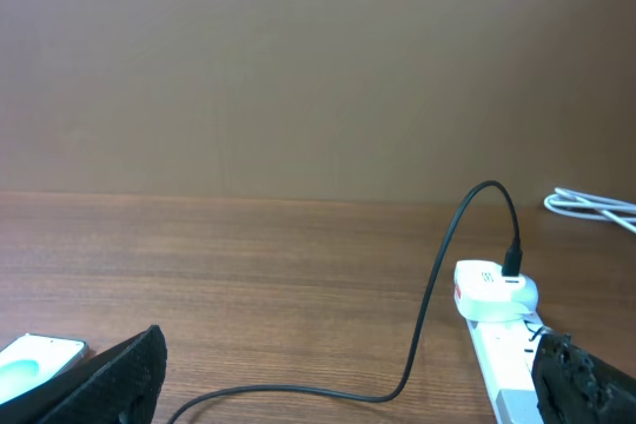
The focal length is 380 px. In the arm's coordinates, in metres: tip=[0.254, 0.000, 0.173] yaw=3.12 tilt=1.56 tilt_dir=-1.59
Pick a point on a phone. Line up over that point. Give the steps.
Phone: at (37, 357)
Going straight down, the gripper lands: below the image
Error right in the image: about -0.260 m
Error up in the image: about 0.160 m
Image right, in the arm's axes = (cos(yaw), sin(yaw)) = (cos(3.12), sin(3.12)) = (-1.000, 0.022)
Image up, in the arm's axes = (-sin(yaw), cos(yaw)) = (-0.022, -1.000)
Move = error right * image right + error up * image up = -0.260 * (-1.000, 0.022) + 0.160 * (-0.022, -1.000) = (0.256, -0.166) m
Goal = tip + move = (0.254, 0.000) + (0.256, -0.166) = (0.510, -0.166) m
Distance to move = sqrt(0.256^2 + (-0.166)^2) = 0.305 m
Lined up before moving (within 0.02 m)? 0.305 >= 0.02, so no
